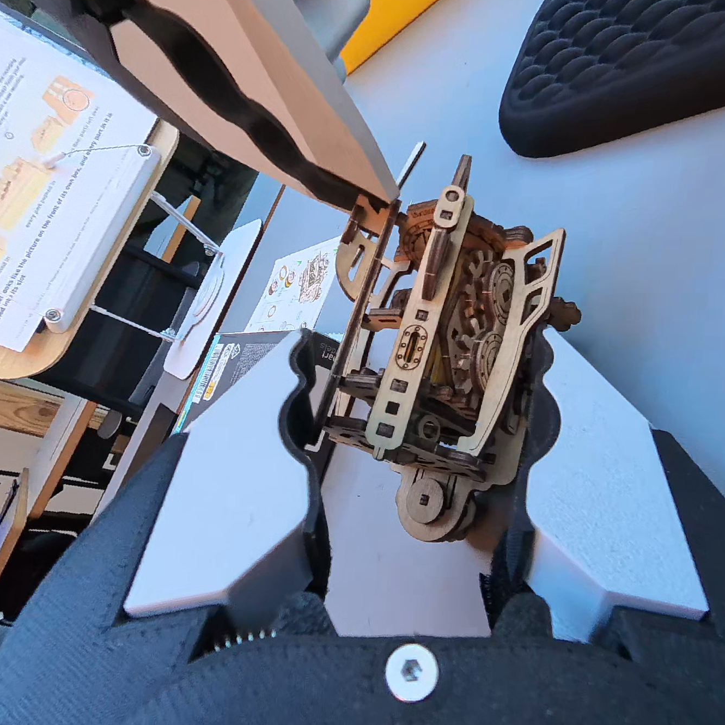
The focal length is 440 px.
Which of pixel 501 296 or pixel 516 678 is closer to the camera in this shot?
pixel 516 678

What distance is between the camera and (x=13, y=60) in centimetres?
49.3

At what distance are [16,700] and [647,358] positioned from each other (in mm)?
160

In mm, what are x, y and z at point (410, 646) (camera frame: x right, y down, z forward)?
(6, 34, 52)

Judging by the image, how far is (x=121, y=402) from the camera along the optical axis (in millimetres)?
1385

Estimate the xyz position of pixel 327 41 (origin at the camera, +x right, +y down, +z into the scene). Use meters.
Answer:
(-0.009, -0.094, 0.133)

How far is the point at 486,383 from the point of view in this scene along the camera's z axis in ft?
0.412

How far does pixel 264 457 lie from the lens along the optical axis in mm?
88

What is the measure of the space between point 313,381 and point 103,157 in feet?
1.633

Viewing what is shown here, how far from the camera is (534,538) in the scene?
6.6 centimetres

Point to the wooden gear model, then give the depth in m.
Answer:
(446, 348), 0.128 m

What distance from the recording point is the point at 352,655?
0.171ft

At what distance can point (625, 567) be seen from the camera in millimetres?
59

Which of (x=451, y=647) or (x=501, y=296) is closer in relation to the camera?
(x=451, y=647)

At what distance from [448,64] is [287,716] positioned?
410mm

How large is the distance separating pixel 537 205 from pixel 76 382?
1.400 metres

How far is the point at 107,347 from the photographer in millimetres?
1372
